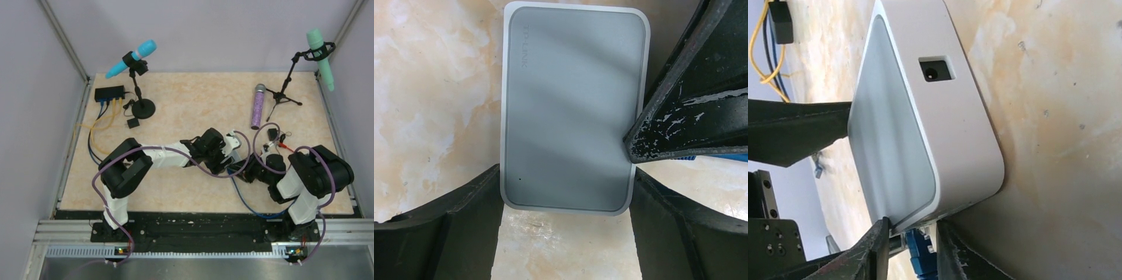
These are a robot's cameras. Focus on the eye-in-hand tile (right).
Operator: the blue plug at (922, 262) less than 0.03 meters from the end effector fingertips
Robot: Yes.
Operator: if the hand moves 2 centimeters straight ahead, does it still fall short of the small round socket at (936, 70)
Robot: No.
